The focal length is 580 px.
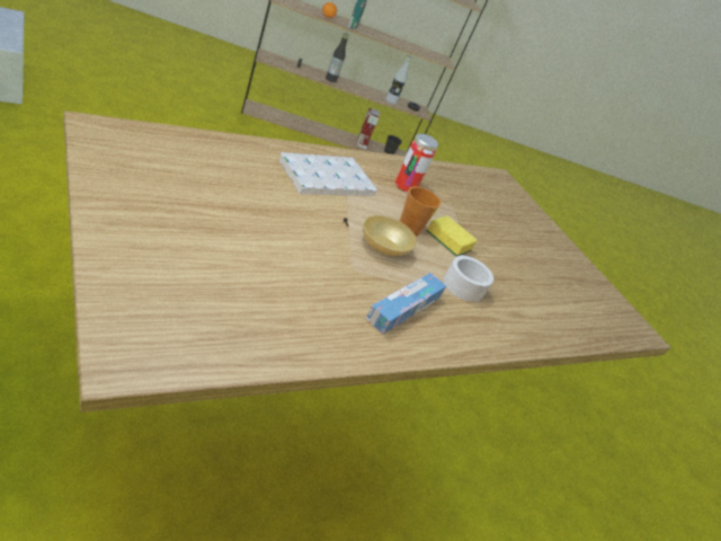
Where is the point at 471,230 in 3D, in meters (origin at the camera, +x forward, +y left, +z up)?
(1.467, -0.281, 0.101)

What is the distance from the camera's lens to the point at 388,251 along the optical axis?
47.38 inches

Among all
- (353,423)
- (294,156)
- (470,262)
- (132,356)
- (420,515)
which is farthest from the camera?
(353,423)

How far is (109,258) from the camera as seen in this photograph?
952 mm

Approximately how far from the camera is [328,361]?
950mm

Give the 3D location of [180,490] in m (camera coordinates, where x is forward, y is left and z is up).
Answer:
(1.323, 0.411, -0.504)

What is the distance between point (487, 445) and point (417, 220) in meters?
0.829

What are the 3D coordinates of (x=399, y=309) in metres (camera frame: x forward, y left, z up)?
(1.059, -0.071, -0.071)

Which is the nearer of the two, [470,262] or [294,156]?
[470,262]

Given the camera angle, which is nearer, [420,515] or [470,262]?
[470,262]

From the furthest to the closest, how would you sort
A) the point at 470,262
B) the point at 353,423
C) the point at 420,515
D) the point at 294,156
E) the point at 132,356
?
the point at 353,423 > the point at 420,515 > the point at 294,156 > the point at 470,262 > the point at 132,356

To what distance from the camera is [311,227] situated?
1.227 m

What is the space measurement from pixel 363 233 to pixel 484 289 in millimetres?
289

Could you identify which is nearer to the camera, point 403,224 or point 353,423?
point 403,224

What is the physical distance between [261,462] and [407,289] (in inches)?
25.62

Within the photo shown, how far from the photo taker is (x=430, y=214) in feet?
4.263

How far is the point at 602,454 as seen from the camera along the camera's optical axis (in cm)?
190.5

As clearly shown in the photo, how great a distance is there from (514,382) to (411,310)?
1084 mm

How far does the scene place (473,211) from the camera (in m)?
1.554

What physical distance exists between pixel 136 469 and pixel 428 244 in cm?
84.7

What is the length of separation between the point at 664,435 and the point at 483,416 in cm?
76.0

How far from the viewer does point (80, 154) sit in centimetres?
113.6

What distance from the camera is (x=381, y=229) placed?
4.241 feet
